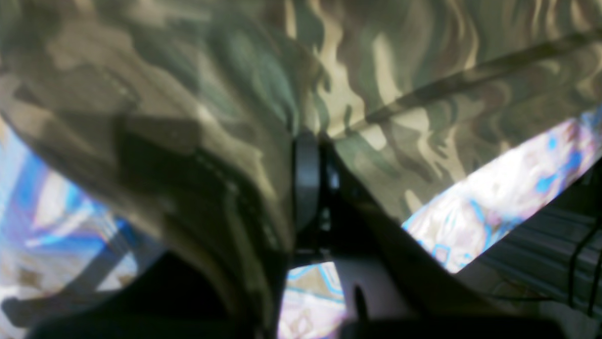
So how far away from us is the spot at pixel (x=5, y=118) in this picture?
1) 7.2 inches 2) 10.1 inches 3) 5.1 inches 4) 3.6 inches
4
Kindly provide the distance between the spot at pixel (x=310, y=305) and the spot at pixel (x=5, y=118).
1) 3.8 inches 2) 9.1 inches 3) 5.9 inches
3
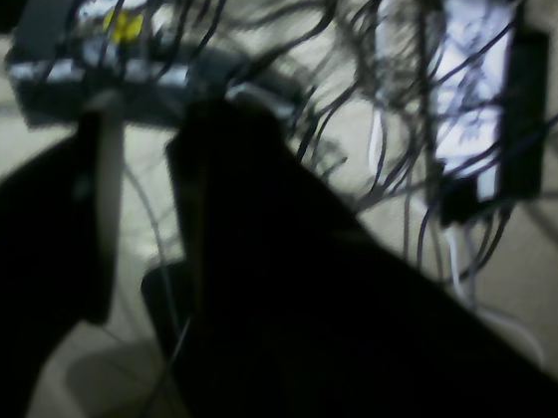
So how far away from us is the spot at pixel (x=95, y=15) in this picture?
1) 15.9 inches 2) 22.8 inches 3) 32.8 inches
2
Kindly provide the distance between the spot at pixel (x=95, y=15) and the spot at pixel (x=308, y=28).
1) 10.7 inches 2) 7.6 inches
1
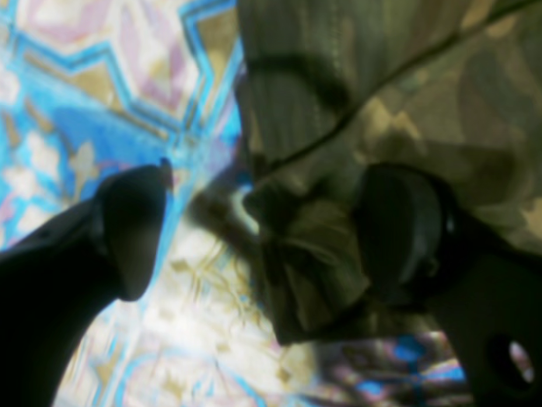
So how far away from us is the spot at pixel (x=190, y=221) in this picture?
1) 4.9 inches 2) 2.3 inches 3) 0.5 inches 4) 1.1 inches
1
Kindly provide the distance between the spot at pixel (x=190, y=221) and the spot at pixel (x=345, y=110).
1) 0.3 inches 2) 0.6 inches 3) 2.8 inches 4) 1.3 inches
3
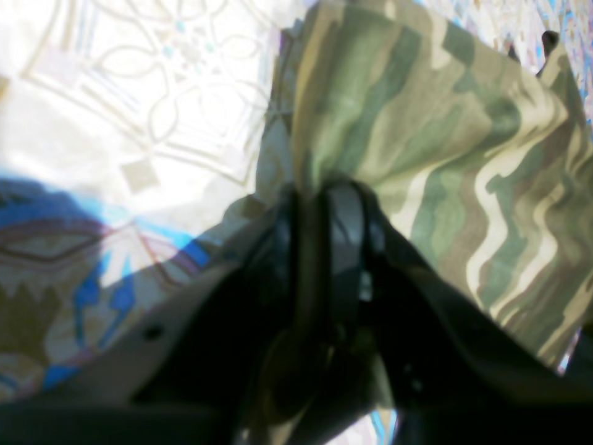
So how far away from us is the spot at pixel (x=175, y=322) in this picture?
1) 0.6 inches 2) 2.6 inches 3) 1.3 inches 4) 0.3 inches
2
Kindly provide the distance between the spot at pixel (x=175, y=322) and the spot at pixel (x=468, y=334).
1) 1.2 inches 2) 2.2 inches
2
